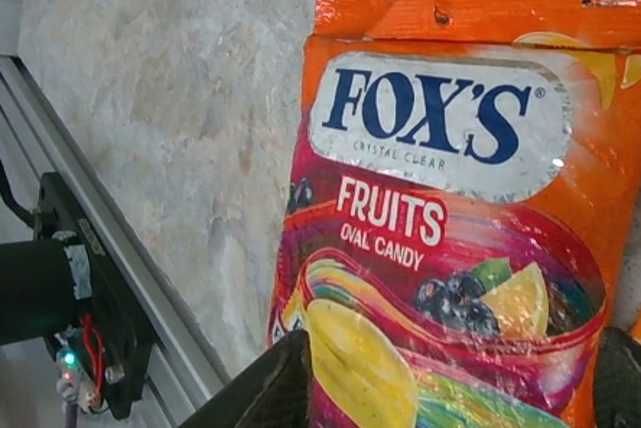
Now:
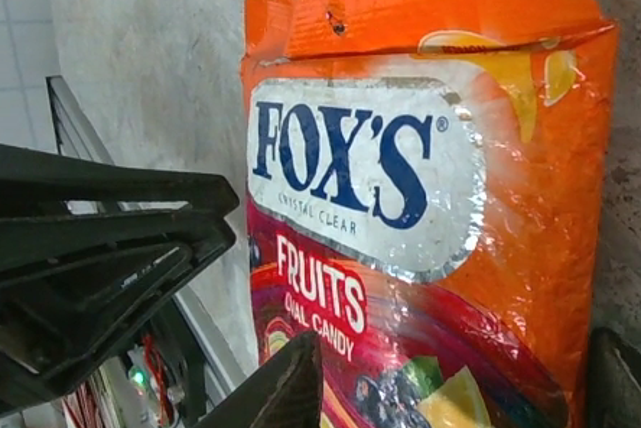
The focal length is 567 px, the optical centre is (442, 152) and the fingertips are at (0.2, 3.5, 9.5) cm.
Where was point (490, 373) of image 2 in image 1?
[554, 266]
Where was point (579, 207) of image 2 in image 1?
[635, 155]
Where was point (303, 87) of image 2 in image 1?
[398, 60]
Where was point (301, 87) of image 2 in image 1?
[394, 60]
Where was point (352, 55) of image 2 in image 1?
[451, 41]
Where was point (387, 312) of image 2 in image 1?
[466, 227]
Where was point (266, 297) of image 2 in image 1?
[315, 230]
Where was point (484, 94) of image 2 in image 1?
[577, 76]
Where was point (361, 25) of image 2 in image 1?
[466, 20]
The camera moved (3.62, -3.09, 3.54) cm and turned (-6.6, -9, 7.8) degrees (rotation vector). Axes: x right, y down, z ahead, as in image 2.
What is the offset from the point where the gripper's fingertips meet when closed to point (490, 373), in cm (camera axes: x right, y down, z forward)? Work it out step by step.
Match in image 1: (554, 266)
Lens distortion: small
With the camera's turn undone = (554, 266) rotated by (6.6, 9, -7.8) degrees = (658, 180)
Shift in y = 180 − 373 = -193 px
Pixels from centre = 180 − 152 = 28 px
Depth = (focal length × move down − pixels from centre × move ahead) ÷ shift = (567 × (-3.09) − 28 × 3.54) ÷ (-193) = (-1752.03 − 99.12) ÷ (-193) = -1851.15 ÷ (-193) = 9.6 cm
Right of the camera = (x − centre x) × depth ÷ focal length = (490 − 442) × 9.6 ÷ 567 = 0.8 cm
Down from the camera = (y − centre y) × depth ÷ focal length = (373 − 152) × 9.6 ÷ 567 = 3.7 cm
Offset = (right, down, depth) − fingertips = (0.8, 3.7, 9.6) − (0.2, 3.5, 9.5) = (0.6, 0.2, 0.1) cm
Between the fingers? yes
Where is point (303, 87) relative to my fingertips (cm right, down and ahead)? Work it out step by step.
Match in image 1: (398, 60)
Lens distortion: small
With the camera's turn undone = (398, 60) rotated by (6.6, 9, -7.8) degrees = (470, -7)
Shift in x = 470 − 303 = 167 px
Pixels from centre = 470 − 442 = 28 px
Depth = (focal length × move right − pixels from centre × move ahead) ÷ shift = (567 × 3.62 − 28 × 3.54) ÷ 167 = (2052.54 − 99.12) ÷ 167 = 1953.42 ÷ 167 = 11.7 cm
Right of the camera = (x − centre x) × depth ÷ focal length = (303 − 442) × 11.7 ÷ 567 = -2.9 cm
Down from the camera = (y − centre y) × depth ÷ focal length = (87 − 152) × 11.7 ÷ 567 = -1.3 cm
Offset = (right, down, depth) − fingertips = (-2.9, -1.3, 11.7) − (0.2, 3.5, 9.5) = (-3.1, -4.8, 2.2) cm
Between the fingers? no
